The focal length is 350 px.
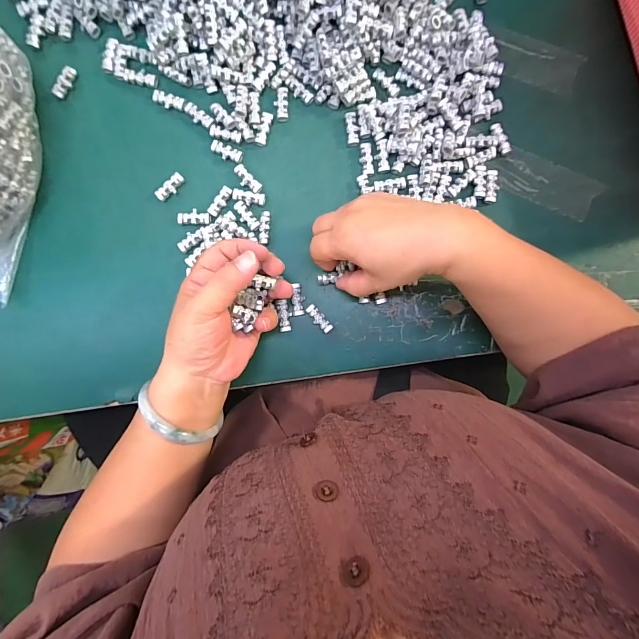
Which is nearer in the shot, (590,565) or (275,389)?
(590,565)

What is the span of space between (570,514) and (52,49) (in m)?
0.545

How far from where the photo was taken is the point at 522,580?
0.526 feet

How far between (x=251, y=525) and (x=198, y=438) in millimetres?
91

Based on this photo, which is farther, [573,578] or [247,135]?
[247,135]

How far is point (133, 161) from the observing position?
33.2cm

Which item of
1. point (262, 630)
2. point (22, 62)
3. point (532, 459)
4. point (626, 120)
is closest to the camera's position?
point (262, 630)

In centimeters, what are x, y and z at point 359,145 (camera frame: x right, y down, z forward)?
(3.8, -16.6, 33.3)

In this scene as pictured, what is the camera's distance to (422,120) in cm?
33.0

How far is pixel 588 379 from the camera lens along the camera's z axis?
25.1 cm

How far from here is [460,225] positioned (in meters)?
0.243

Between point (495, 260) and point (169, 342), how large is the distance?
0.241 meters

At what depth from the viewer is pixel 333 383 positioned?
1.101 ft

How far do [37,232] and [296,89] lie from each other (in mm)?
278

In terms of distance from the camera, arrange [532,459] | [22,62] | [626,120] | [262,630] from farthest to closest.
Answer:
[626,120], [22,62], [532,459], [262,630]

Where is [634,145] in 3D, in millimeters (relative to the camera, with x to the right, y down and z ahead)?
(305, -168, 337)

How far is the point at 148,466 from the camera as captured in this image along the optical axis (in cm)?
26.2

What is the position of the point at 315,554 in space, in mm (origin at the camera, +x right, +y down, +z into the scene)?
(-2, 119, 177)

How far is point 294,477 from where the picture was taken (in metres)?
0.212

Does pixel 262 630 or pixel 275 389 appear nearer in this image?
pixel 262 630

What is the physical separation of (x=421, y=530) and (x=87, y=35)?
49.4cm

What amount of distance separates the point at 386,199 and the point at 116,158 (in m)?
0.261

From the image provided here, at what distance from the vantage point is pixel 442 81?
0.322m
